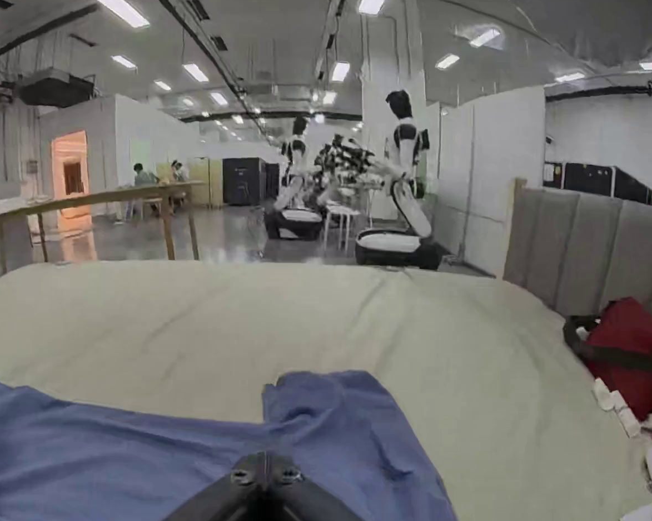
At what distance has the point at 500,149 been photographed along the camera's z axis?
2628 millimetres

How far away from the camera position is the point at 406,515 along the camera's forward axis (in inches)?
8.13

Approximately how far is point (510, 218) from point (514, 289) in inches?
10.84

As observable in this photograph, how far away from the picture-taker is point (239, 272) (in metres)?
0.92

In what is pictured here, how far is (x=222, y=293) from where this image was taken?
2.394 ft

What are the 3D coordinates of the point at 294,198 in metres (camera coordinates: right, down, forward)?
(-0.381, -0.805, 4.043)

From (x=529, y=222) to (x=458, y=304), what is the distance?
44.3 cm

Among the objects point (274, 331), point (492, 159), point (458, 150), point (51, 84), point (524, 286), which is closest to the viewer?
point (274, 331)

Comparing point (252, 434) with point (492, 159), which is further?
point (492, 159)

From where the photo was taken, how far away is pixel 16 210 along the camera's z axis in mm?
1513

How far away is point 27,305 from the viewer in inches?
22.81

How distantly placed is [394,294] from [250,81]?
864.5 centimetres

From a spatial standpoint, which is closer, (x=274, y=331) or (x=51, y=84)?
(x=274, y=331)

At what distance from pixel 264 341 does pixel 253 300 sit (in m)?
0.20

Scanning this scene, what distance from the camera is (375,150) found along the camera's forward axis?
5.67 m

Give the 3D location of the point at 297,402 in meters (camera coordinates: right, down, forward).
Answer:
(-0.029, 0.161, 0.334)

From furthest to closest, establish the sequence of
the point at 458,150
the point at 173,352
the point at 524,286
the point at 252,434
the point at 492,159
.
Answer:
the point at 458,150, the point at 492,159, the point at 524,286, the point at 173,352, the point at 252,434

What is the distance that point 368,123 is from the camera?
5617 mm

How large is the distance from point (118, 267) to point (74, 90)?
277.70 inches

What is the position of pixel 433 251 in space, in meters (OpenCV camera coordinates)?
(0.854, -0.094, 2.445)

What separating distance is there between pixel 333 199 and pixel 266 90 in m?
4.60

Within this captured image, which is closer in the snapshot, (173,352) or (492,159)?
(173,352)

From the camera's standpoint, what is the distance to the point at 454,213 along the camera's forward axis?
3485 millimetres
